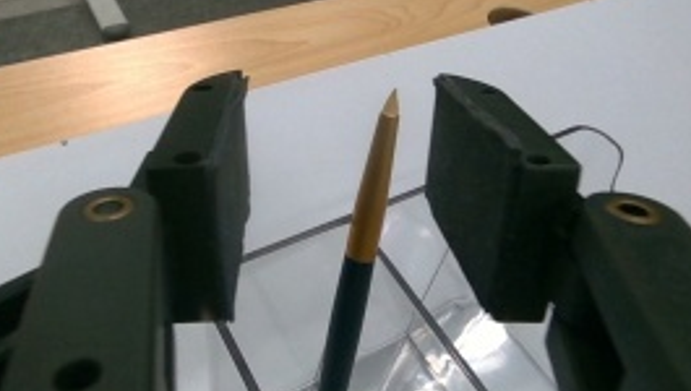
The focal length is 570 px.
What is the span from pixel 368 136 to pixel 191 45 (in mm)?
150

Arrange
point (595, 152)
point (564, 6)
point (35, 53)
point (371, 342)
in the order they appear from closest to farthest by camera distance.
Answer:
1. point (371, 342)
2. point (595, 152)
3. point (564, 6)
4. point (35, 53)

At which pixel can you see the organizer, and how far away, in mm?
(434, 384), 220 mm

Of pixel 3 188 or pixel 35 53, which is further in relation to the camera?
pixel 35 53

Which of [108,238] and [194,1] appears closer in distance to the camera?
[108,238]

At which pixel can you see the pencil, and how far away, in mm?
(361,264), 135 mm

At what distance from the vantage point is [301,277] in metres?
0.16

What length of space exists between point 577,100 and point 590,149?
45mm

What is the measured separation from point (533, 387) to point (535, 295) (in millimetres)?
151

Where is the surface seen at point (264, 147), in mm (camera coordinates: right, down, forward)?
(-42, -25, 291)

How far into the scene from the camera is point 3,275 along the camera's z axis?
0.22m

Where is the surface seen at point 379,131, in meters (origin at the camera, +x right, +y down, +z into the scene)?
(0.007, -0.014, 0.121)

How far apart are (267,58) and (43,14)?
131.9 cm

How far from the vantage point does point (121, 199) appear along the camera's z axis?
0.08 meters

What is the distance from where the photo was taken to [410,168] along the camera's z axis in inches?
11.73

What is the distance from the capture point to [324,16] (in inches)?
16.57

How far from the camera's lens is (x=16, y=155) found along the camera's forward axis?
26.2cm

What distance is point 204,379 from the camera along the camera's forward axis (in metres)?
0.21

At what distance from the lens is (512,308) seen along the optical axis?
3.78 inches
